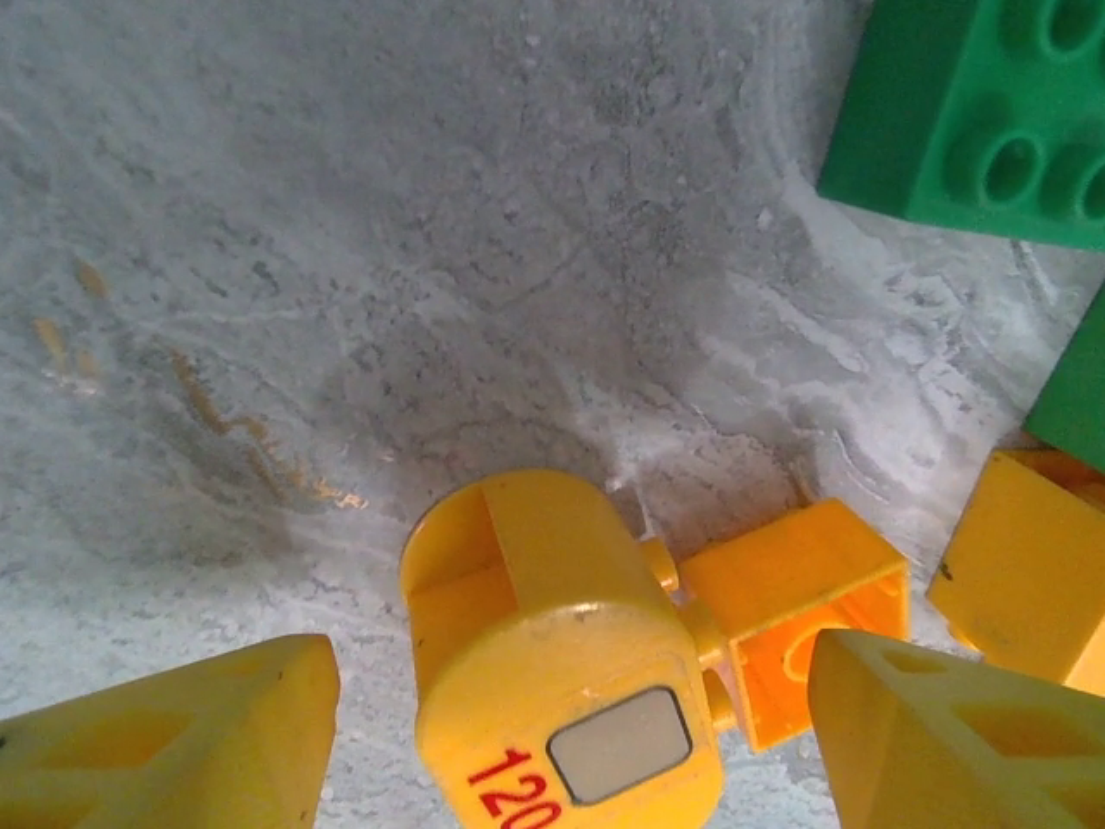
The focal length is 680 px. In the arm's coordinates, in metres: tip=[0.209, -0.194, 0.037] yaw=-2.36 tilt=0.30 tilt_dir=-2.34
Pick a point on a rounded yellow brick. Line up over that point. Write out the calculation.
Rounded yellow brick: pixel (520, 594)
Where the gripper would land: (570, 670)
Error right in the image ≈ -0.008 m
Error up in the image ≈ 0.016 m
Image right, in the arm's axes = (cos(yaw), sin(yaw)) = (cos(-2.36), sin(-2.36)) = (-0.710, -0.704)
Image up, in the arm's axes = (-sin(yaw), cos(yaw)) = (0.704, -0.710)
Move = error right × image right + error up × image up = -0.008 × (-0.710, -0.704) + 0.016 × (0.704, -0.710) = (0.017, -0.006) m
Target = tip + move = (0.209, -0.194) + (0.017, -0.006) = (0.226, -0.200) m
Distance to move = √(0.017² + (-0.006)²) = 0.018 m
Lined up to begin with (within 0.02 m)? 0.018 < 0.02, so yes
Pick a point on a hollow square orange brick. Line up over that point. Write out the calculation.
Hollow square orange brick: pixel (796, 608)
Where the gripper would land: (570, 670)
Error right in the image ≈ 0.037 m
Error up in the image ≈ -0.001 m
Image right, in the arm's axes = (cos(yaw), sin(yaw)) = (cos(-2.36), sin(-2.36)) = (-0.710, -0.704)
Image up, in the arm's axes = (-sin(yaw), cos(yaw)) = (0.704, -0.710)
Move = error right × image right + error up × image up = 0.037 × (-0.710, -0.704) + (-0.001) × (0.704, -0.710) = (-0.027, -0.025) m
Target = tip + move = (0.209, -0.194) + (-0.027, -0.025) = (0.182, -0.219) m
Distance to move = √((-0.027)² + (-0.025)²) = 0.037 m
Lined up to begin with (within 0.02 m)? 0.037 ≥ 0.02, so no
